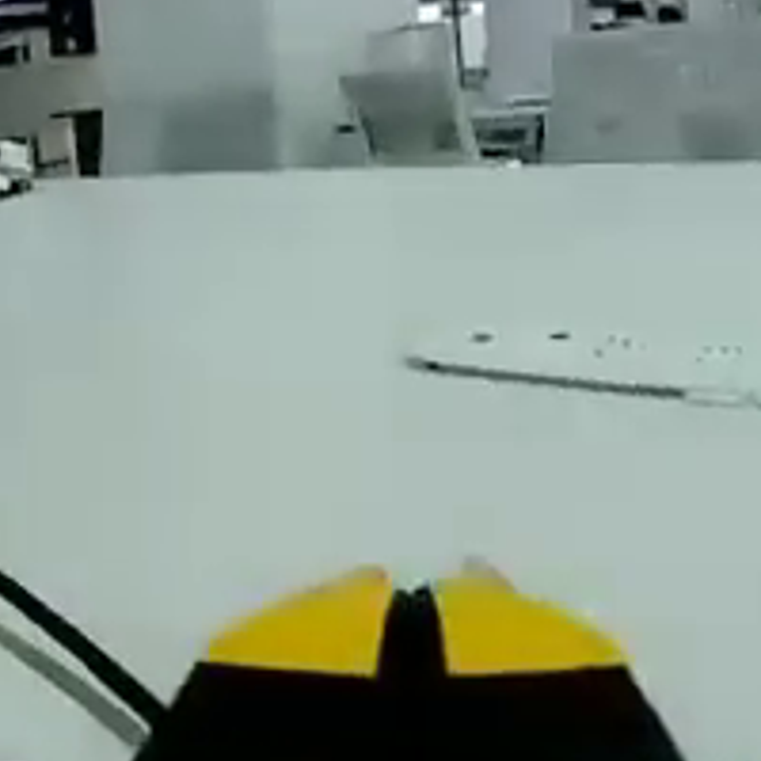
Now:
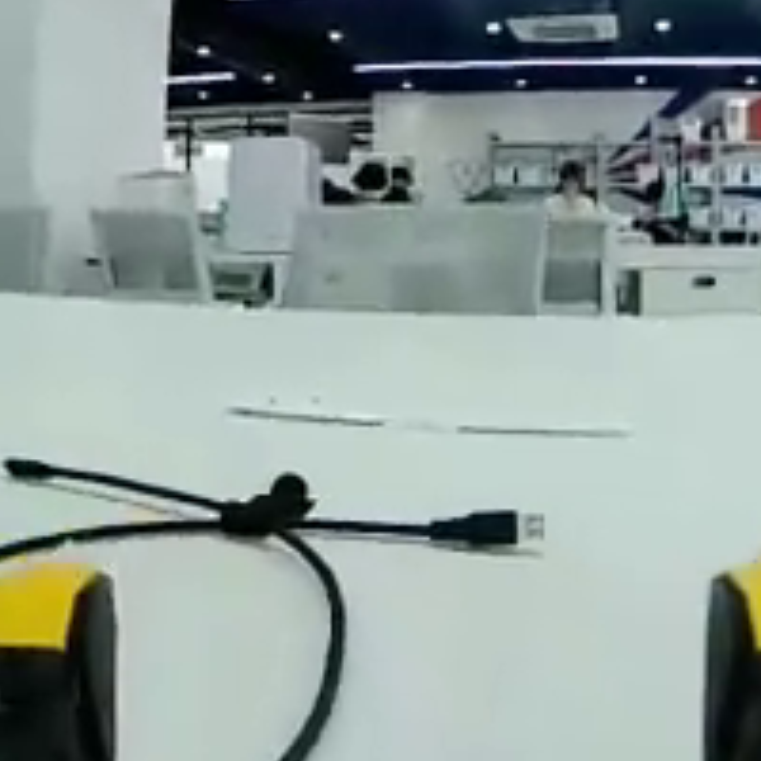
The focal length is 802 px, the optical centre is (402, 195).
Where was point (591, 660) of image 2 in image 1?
out of view
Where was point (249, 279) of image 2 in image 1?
[522, 134]
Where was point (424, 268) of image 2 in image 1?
[713, 112]
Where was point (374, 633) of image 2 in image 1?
out of view
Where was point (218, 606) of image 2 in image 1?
out of view
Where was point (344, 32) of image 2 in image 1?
out of view
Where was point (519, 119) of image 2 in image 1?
out of view
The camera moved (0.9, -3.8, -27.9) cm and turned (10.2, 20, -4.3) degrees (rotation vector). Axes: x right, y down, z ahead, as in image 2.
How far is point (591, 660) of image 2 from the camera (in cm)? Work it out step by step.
In image 1: out of view, so can't triangulate
Estimated depth ~ 23.5 cm
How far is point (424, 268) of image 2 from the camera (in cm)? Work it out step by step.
In image 1: (713, 112)
Lens distortion: too large to triangulate
Estimated depth ~ 125.4 cm
